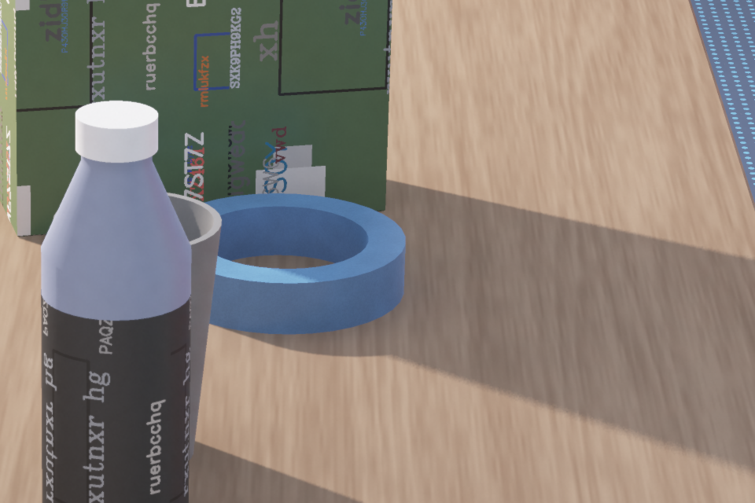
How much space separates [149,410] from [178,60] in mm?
354

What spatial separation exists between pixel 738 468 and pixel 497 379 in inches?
4.92

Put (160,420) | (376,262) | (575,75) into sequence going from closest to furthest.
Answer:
(160,420) → (376,262) → (575,75)

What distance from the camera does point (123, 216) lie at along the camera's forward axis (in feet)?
4.17

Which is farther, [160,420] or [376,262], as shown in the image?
[376,262]

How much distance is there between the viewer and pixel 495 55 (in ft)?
6.21

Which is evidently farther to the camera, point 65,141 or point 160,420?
point 65,141

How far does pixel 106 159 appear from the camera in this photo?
4.153ft

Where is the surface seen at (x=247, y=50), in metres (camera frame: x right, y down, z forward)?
(-0.060, -0.093, 1.622)

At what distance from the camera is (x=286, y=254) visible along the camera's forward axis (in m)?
1.61

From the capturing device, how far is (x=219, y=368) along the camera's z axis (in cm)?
149.3

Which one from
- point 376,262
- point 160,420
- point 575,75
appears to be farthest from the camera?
point 575,75

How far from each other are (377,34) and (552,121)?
0.615 ft

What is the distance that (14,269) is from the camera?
62.58 inches

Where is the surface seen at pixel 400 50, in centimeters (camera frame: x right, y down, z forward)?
(1.2, -10.8, 189.6)

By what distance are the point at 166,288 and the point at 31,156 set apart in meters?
0.35

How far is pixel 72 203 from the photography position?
127.7 cm

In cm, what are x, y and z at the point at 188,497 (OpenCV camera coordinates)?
(-7.2, 9.3, 133.1)

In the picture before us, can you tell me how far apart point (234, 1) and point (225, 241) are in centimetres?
11.0

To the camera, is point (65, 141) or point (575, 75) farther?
point (575, 75)

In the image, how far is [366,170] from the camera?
5.447 feet

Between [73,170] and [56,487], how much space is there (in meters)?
0.34

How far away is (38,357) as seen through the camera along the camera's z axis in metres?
1.50
